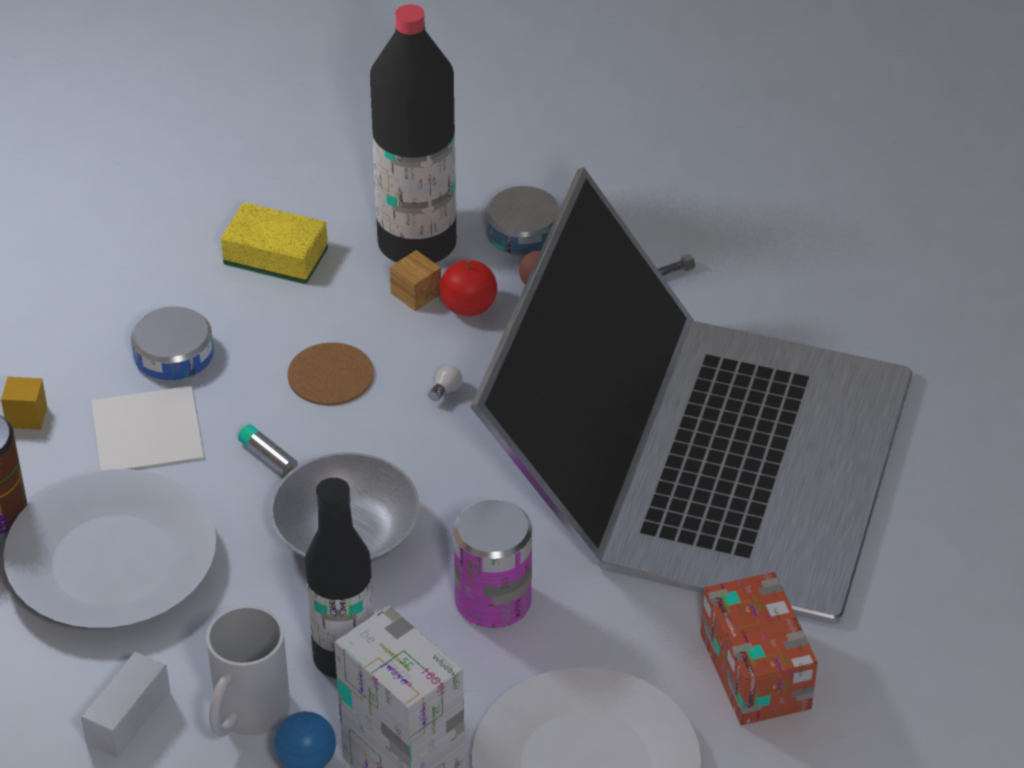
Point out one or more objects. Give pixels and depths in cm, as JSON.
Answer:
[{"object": "can", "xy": [520, 219], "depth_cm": 286.0}]

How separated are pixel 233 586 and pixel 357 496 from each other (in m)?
0.162

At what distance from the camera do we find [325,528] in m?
2.326

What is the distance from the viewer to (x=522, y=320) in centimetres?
252.8

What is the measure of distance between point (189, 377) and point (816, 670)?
75.5cm

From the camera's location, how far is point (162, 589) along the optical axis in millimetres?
2520

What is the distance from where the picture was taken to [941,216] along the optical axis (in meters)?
2.917

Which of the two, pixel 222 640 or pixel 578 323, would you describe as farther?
pixel 578 323

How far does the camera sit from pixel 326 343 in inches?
108.89

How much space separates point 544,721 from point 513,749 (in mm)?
45

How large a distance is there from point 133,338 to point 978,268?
92.0 cm

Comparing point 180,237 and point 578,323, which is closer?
point 578,323

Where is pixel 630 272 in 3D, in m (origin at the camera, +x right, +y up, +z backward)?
(0.123, 0.116, -2.703)

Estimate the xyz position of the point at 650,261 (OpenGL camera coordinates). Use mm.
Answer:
(146, 129, -2740)

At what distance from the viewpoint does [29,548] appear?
2.548 metres

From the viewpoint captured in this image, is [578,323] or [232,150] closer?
[578,323]

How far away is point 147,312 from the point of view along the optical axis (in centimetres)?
280.5

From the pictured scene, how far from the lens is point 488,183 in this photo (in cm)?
295.6
